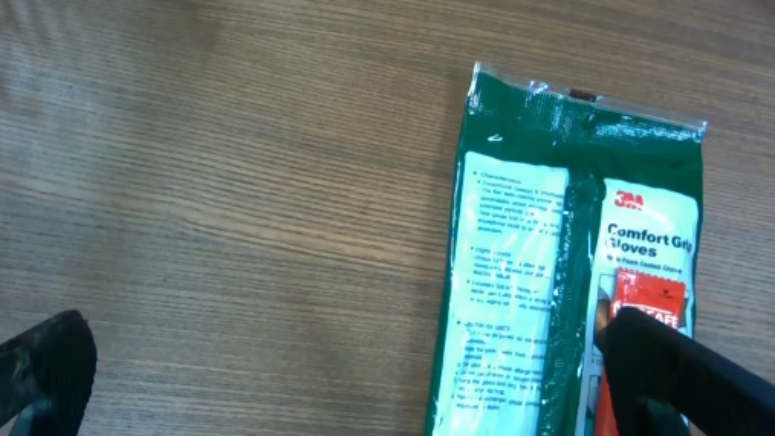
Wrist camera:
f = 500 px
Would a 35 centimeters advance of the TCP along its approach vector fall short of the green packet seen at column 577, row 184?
nope

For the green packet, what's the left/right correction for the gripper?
right by 10.9 centimeters

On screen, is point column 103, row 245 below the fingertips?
nope

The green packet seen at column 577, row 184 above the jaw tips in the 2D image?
yep

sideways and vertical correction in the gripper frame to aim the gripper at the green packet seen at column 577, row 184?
right by 10.9 centimeters and down by 4.4 centimeters

